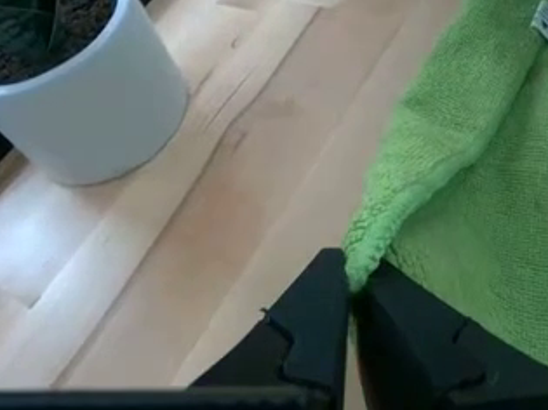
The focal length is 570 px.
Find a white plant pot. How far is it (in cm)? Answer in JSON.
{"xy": [75, 84], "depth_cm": 25.8}
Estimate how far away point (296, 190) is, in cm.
27.1
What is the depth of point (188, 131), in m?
0.312
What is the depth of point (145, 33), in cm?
28.5
